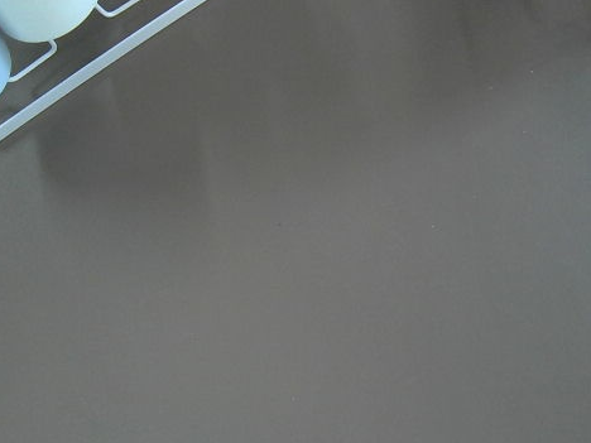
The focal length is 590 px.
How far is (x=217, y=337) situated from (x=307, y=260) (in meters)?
0.083

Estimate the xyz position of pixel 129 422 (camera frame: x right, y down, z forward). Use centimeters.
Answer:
(-11.6, 14.1, 41.2)

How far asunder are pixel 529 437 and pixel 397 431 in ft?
0.289

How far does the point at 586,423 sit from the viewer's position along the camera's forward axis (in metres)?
0.383

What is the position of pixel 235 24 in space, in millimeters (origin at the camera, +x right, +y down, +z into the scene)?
(-45, -148, 446)

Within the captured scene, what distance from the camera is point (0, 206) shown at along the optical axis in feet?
1.456

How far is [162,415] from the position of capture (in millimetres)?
411

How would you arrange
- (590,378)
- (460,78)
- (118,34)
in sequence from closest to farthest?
(590,378) → (460,78) → (118,34)

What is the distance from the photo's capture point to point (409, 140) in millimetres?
421

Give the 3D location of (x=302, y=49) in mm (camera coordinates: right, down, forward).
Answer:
(5, -127, 438)

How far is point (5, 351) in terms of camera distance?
16.85 inches

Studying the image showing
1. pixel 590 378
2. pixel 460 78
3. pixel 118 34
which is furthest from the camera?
pixel 118 34

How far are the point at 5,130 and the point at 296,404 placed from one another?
29.5 cm

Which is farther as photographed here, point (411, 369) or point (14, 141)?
point (14, 141)

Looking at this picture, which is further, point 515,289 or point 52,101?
point 52,101

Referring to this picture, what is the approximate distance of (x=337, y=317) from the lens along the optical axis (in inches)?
16.08

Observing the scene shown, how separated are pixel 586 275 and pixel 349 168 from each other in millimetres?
179

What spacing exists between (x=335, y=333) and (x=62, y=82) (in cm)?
27.0

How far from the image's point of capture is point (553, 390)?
0.388 meters

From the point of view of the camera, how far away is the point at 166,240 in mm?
428

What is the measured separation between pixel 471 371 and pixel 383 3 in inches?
10.73

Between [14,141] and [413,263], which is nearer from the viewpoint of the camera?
[413,263]

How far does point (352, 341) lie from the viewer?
40.5 cm
